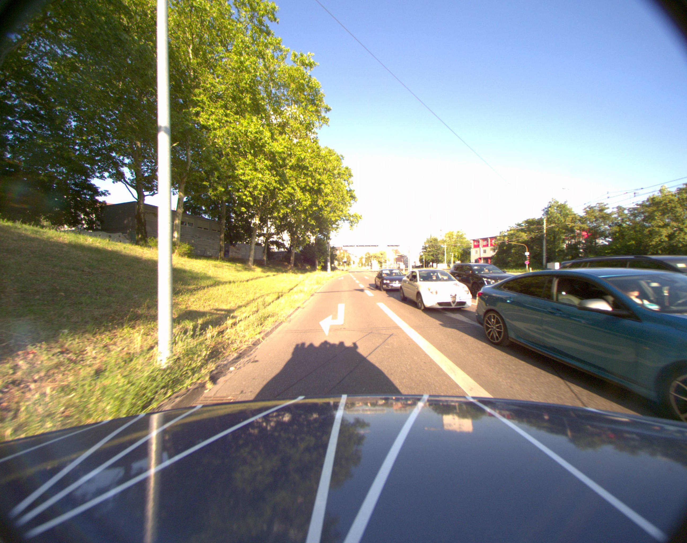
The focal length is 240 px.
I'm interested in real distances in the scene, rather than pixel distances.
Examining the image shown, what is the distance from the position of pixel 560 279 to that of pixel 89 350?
25.9 feet

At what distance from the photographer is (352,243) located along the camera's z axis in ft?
156

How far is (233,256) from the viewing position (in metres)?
38.5

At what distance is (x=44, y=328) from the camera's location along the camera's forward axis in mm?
4343

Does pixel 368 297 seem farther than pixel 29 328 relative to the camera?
Yes

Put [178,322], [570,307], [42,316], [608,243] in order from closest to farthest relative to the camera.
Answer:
[570,307] → [42,316] → [178,322] → [608,243]

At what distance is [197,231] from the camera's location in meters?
33.7

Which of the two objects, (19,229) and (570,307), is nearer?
(570,307)

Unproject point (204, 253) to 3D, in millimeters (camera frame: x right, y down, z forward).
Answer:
(-20097, -2951, 34588)

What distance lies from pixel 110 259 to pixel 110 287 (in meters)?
4.03

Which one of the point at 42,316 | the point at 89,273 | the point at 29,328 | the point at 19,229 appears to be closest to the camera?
the point at 29,328

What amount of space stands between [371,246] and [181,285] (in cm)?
4049

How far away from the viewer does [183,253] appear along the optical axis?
54.6 ft

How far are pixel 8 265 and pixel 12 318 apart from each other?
394cm

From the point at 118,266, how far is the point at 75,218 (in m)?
24.8

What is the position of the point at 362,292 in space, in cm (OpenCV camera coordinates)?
(117, 119, 1618)

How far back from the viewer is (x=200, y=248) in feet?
112

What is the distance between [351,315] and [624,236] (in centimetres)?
5832

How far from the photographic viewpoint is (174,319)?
636 cm

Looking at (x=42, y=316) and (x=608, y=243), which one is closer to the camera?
(x=42, y=316)

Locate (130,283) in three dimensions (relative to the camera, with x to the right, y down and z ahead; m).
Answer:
(-7.62, 0.31, 8.57)

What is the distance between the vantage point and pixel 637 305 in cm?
346

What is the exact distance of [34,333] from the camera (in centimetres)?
415
